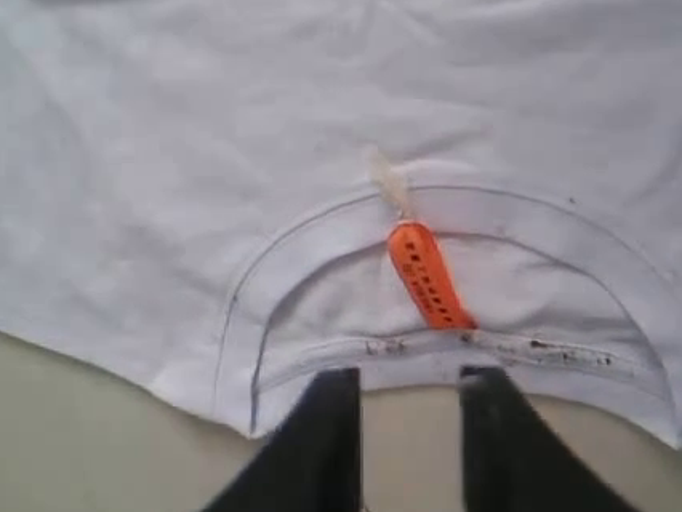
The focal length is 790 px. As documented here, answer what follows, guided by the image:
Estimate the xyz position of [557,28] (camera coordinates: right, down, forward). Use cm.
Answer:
(6.9, -7.2, 24.3)

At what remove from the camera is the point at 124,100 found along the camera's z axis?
0.312m

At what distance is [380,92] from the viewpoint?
0.895 feet

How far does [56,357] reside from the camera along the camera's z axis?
381mm

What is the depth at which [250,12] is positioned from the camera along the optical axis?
0.279m

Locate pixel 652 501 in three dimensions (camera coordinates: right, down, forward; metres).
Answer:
(0.118, 0.093, 0.297)

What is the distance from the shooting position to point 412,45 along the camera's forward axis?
26.3 cm

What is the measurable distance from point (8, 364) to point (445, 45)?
0.264 meters

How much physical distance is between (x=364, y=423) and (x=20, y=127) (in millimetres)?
187

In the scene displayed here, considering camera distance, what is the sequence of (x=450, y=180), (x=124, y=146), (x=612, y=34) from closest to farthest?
(x=612, y=34) → (x=450, y=180) → (x=124, y=146)

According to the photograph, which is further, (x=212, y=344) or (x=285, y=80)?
(x=212, y=344)

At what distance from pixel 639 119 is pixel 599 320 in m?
0.074

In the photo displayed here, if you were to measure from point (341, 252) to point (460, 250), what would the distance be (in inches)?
1.83

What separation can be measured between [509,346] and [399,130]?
91mm

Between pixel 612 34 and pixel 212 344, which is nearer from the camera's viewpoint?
pixel 612 34

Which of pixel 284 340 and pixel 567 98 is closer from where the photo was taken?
pixel 567 98

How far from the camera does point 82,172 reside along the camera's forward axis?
0.333 m

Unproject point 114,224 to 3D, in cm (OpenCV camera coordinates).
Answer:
(-9.4, -1.3, 33.8)

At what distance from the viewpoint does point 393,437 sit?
330 mm

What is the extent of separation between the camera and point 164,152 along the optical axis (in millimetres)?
314

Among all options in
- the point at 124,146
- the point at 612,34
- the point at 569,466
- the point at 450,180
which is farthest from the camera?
the point at 124,146

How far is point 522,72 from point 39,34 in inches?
7.39

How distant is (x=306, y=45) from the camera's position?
276 millimetres
